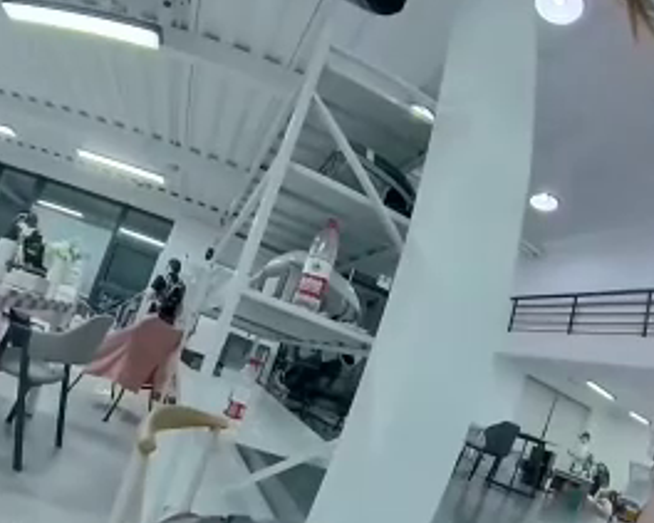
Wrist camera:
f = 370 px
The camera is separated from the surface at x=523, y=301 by 7876 mm.
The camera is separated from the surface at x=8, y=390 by 1782 mm.
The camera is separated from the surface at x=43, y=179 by 4045 mm.
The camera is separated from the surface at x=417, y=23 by 2155 mm.
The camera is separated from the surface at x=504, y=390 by 7722 mm.
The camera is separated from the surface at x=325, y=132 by 1674 mm.
